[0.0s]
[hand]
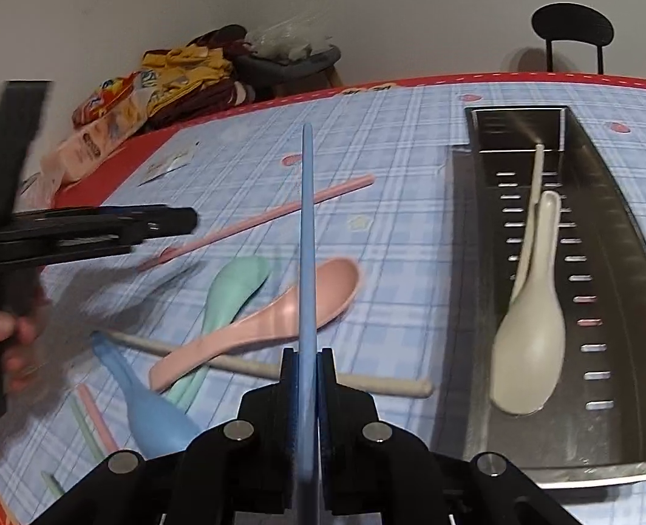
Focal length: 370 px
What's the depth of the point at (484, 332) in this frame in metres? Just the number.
0.136
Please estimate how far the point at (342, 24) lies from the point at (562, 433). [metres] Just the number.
1.266
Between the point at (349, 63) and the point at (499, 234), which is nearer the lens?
point at (499, 234)
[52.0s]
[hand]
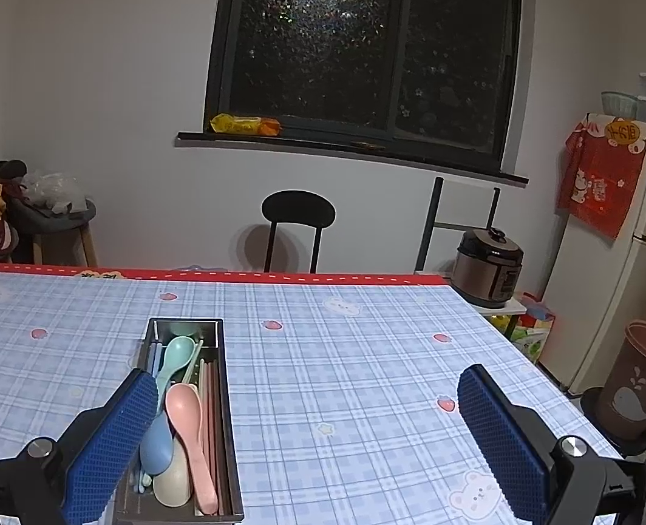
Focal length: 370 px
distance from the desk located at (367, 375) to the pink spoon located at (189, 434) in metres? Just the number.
0.243
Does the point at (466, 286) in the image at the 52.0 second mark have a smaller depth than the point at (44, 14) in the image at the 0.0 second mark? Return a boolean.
false
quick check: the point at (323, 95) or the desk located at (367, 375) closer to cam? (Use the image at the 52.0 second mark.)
desk located at (367, 375)
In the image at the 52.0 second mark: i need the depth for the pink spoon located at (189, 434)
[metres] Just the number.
0.309
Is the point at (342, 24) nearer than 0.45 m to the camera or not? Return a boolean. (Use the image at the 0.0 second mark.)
false
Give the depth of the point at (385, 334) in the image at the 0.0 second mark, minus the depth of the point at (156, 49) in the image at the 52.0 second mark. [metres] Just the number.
-0.869
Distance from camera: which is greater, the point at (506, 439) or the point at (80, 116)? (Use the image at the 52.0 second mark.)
point at (80, 116)
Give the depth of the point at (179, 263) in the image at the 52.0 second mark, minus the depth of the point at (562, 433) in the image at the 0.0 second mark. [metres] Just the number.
1.266
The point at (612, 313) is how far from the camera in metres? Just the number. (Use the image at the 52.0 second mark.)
1.324
